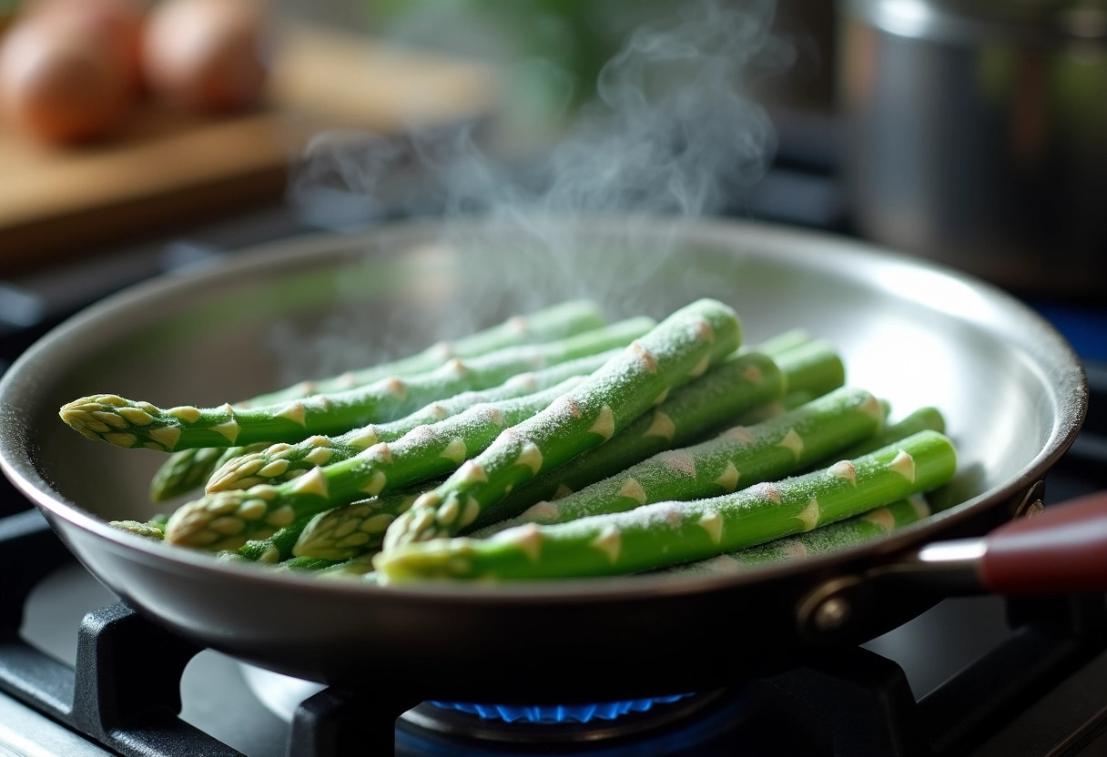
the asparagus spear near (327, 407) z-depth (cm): 50.0
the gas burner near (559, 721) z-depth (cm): 48.1
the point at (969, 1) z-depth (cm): 68.1
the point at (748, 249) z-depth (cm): 62.9
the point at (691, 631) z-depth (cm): 40.6
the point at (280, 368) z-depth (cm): 60.4
